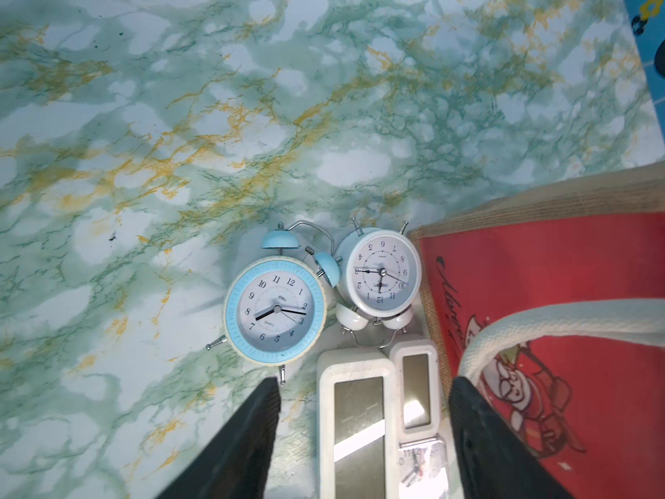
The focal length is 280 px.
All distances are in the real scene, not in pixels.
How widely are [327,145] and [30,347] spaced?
0.971 ft

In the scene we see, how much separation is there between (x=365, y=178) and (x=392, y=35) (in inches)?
6.92

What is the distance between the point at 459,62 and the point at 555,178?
21.1 cm

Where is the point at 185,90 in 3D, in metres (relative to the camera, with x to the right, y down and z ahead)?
(-0.139, -0.144, 0.275)

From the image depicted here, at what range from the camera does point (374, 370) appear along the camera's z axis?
0.835 feet

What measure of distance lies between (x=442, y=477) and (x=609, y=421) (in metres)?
0.198

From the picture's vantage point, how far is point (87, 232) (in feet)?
0.839

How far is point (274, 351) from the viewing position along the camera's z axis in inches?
9.20

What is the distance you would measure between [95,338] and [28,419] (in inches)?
2.56

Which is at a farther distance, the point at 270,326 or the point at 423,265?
the point at 423,265

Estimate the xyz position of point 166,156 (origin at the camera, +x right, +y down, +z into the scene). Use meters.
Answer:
(-0.151, -0.081, 0.270)

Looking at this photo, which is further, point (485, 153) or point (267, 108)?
point (485, 153)

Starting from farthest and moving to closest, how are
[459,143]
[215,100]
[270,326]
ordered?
[459,143], [215,100], [270,326]

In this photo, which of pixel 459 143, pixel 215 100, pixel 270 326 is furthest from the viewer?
pixel 459 143

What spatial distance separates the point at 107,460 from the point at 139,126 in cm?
26.5

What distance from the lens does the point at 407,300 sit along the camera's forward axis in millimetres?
259

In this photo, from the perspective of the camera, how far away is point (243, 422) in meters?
0.076

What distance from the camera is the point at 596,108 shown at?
15.61 inches

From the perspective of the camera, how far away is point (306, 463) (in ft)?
0.936

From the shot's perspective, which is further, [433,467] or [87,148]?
[433,467]

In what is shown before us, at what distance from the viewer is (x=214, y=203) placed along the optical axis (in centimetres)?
27.7

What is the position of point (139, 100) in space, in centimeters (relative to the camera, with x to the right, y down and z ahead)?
(-17.4, -12.8, 26.7)

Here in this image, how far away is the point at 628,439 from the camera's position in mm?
135
